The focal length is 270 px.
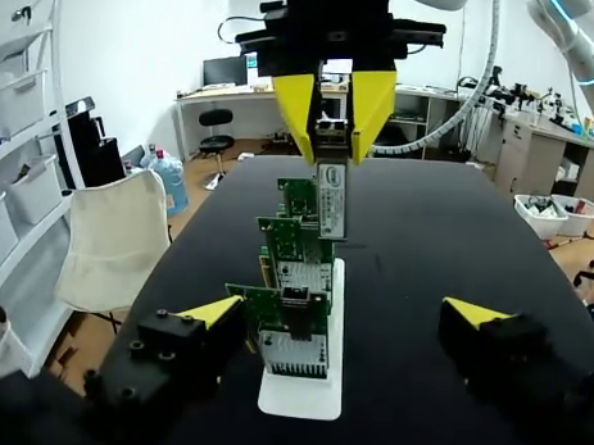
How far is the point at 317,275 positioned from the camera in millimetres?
246

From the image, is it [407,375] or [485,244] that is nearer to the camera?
[407,375]

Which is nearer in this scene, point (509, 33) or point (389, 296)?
point (389, 296)

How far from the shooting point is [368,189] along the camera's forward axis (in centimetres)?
56.4

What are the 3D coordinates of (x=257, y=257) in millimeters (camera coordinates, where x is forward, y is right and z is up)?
(411, -62, -53)

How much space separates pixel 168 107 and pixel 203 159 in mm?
740

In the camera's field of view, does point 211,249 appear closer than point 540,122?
Yes

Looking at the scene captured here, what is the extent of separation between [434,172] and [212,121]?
2078 mm

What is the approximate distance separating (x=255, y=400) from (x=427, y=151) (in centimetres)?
290.4

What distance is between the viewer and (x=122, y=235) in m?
1.00

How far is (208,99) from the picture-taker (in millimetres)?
2402

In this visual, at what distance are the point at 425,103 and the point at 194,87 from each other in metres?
2.61

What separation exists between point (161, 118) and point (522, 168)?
3.20m

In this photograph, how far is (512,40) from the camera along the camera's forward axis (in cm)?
169.0

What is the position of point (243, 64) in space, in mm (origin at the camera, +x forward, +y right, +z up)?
(2726, -697, 1804)

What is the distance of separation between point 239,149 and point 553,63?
12.983ft

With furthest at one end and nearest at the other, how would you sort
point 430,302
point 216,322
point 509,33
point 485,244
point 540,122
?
point 509,33
point 540,122
point 485,244
point 430,302
point 216,322

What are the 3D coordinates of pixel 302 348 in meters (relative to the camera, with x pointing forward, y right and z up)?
(0.186, 0.001, -0.094)

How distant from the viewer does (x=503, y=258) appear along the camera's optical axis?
0.35m

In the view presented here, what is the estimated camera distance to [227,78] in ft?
9.34

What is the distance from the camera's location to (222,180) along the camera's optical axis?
64.4 cm

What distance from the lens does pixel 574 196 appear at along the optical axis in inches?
54.99

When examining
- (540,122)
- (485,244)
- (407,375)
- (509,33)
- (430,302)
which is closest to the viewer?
(407,375)
